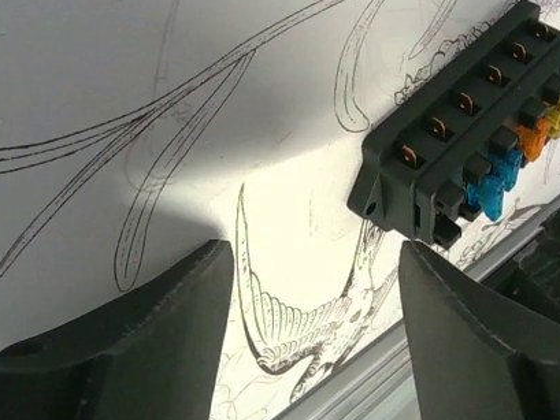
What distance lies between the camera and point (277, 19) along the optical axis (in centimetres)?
11.9

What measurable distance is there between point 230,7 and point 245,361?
14.0 cm

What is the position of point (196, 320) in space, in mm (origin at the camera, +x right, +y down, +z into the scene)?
(-18, 24, 119)

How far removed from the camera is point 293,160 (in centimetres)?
15.4

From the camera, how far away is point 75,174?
0.11 meters

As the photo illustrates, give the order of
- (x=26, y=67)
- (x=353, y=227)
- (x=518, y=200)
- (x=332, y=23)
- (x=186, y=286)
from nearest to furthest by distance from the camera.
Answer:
(x=26, y=67)
(x=186, y=286)
(x=332, y=23)
(x=353, y=227)
(x=518, y=200)

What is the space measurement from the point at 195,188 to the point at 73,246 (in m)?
0.03

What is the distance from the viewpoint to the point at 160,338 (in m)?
0.09

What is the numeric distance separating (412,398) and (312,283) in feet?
1.01

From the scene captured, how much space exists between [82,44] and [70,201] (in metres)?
0.03

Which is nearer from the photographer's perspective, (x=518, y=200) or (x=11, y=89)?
(x=11, y=89)

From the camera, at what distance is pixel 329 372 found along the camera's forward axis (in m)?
0.29

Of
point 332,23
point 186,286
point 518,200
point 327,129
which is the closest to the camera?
point 186,286

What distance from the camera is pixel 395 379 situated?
0.39 metres

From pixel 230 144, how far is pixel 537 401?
9.5 cm

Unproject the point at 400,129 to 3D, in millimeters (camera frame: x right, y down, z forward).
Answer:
(40, -27, 174)

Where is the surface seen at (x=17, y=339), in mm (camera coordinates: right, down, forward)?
(-57, 28, 122)

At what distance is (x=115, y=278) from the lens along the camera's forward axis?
0.432 ft

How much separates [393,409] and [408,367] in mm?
67

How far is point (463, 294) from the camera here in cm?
9.8

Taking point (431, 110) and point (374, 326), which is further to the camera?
point (374, 326)

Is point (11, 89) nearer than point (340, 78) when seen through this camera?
Yes

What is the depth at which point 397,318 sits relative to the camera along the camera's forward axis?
0.32 meters
